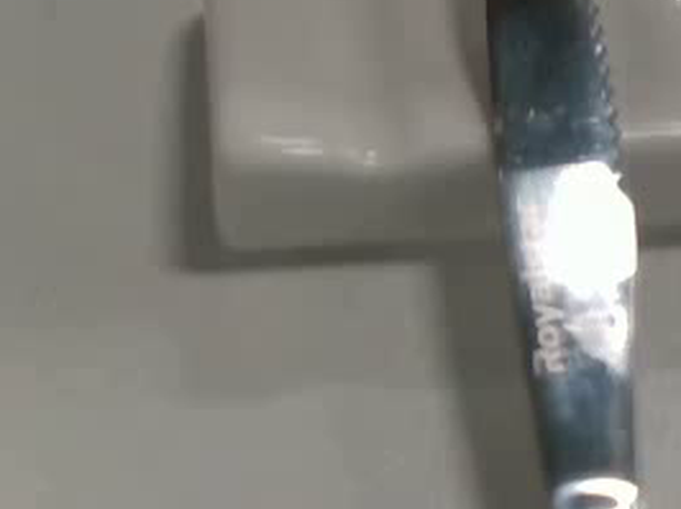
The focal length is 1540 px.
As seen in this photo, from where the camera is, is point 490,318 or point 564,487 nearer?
point 564,487

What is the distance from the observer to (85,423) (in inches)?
8.58

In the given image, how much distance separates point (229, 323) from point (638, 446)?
62 mm

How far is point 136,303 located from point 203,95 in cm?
3.7

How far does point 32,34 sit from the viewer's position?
0.807ft

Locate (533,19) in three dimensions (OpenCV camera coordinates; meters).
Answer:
(0.027, -0.033, 0.222)

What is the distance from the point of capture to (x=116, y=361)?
22.2 cm

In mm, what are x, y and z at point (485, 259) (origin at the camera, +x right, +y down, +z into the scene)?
(22, 1, 234)

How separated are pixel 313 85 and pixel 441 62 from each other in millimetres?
19

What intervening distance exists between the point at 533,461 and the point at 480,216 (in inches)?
1.46

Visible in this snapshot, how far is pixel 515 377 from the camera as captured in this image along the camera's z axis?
0.740 ft

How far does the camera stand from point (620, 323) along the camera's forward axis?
21.2 cm

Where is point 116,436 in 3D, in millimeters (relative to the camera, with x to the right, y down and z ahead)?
(-32, 26, 217)

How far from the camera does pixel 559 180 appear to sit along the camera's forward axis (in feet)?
0.711

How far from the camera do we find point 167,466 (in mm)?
216

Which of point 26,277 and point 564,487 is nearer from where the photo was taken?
point 564,487

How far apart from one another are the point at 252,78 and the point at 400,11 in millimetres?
25

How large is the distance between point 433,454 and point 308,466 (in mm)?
18

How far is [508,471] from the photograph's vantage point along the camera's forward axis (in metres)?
0.219

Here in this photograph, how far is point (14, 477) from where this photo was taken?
0.214 meters

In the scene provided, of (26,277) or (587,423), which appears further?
(26,277)
